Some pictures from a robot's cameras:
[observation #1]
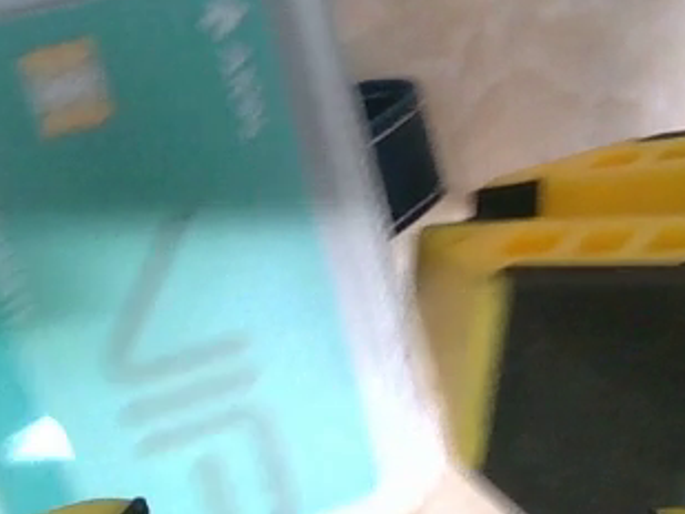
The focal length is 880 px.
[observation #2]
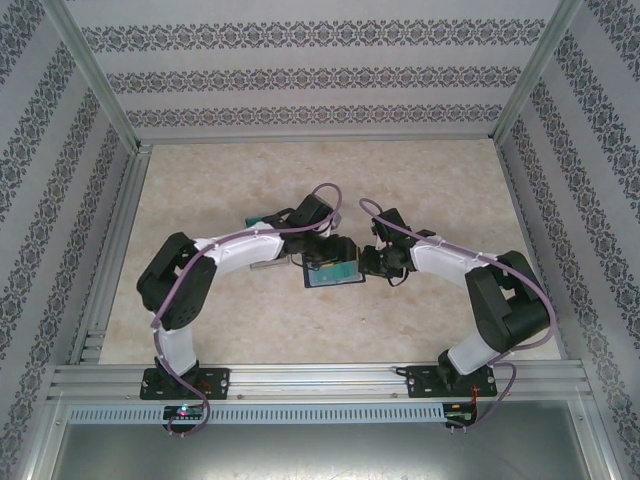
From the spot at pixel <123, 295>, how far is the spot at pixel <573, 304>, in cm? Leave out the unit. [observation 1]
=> 6.1
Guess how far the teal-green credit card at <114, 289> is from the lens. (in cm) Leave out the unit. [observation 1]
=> 12.2
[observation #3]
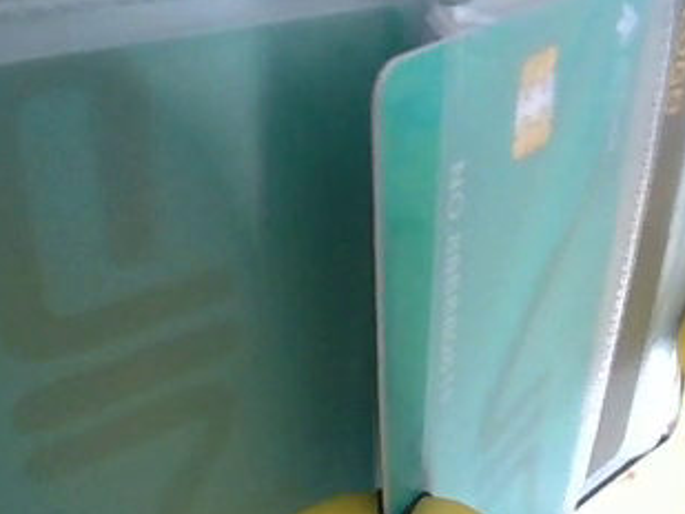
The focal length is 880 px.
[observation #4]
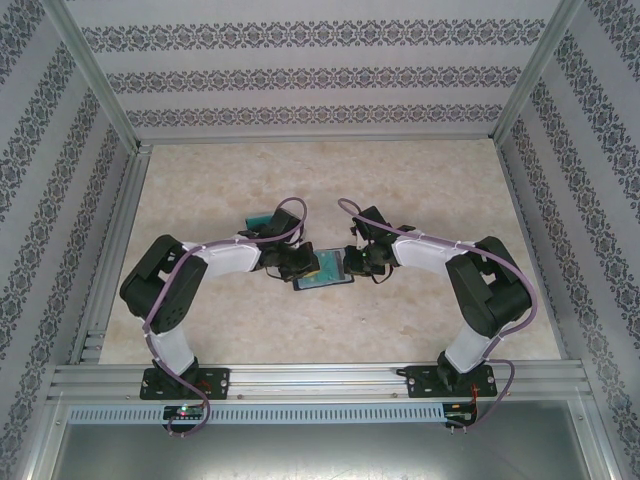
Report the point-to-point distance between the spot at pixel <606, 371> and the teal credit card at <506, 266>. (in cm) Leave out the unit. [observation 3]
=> 4.2
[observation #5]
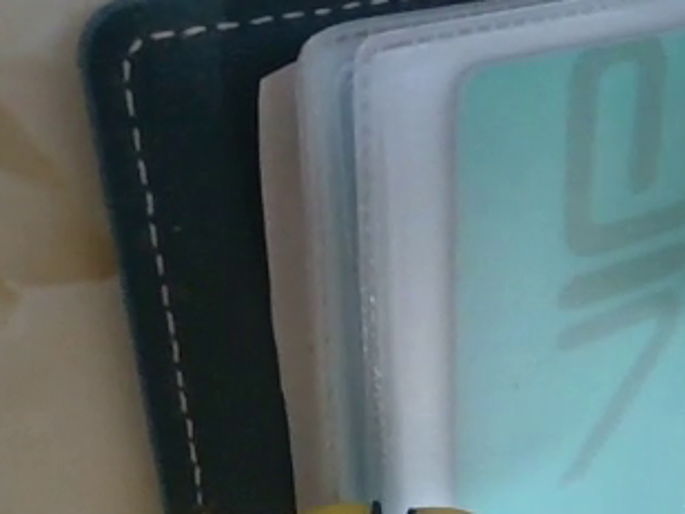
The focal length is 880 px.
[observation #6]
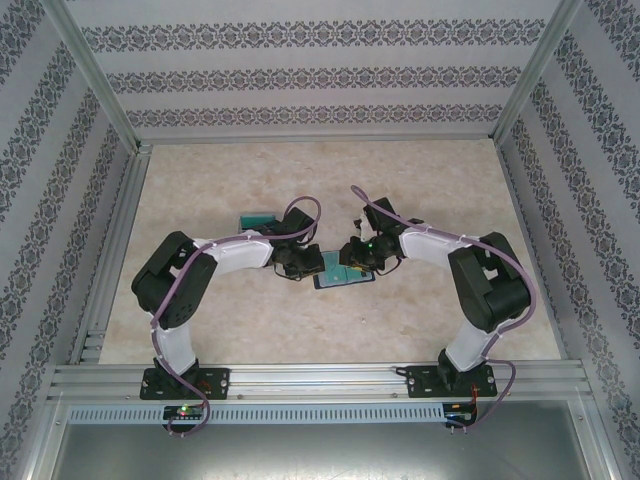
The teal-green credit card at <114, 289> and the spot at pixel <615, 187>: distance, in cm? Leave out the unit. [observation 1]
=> 9.0
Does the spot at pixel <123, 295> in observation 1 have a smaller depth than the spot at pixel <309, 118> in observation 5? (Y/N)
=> N.
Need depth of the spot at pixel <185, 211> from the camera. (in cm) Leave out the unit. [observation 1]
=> 12.2
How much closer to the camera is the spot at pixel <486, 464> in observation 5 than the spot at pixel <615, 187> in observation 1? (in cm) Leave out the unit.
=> 5.5
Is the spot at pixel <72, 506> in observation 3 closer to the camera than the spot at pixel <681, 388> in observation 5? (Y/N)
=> Y.
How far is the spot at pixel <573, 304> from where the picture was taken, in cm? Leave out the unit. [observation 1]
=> 11.5
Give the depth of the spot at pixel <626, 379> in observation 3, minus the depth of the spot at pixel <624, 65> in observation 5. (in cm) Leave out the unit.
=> 4.5
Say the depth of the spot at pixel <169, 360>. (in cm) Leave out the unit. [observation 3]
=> 8.7
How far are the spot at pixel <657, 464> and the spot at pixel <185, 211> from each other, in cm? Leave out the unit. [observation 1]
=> 7.3
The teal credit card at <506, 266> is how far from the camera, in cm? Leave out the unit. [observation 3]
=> 9.7
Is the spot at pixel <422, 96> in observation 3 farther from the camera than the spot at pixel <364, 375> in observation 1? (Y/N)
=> N.
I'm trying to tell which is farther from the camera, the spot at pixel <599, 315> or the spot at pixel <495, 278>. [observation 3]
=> spot at pixel <599, 315>
